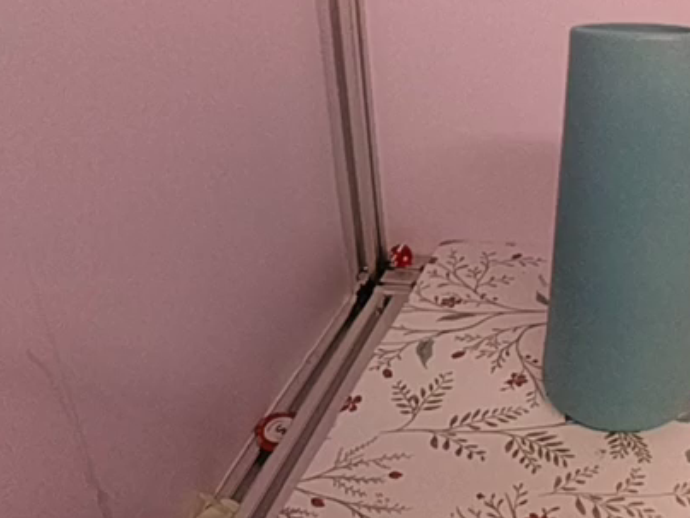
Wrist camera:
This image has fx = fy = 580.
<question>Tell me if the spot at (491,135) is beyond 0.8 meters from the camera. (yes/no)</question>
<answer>No.</answer>
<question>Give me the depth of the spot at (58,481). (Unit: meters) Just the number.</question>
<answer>0.240</answer>
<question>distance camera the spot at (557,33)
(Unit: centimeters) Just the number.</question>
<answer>42.6</answer>
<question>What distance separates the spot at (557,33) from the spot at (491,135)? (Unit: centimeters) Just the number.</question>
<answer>10.7</answer>
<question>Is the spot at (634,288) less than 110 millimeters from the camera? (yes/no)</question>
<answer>No.</answer>
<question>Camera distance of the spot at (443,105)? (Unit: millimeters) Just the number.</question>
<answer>490</answer>
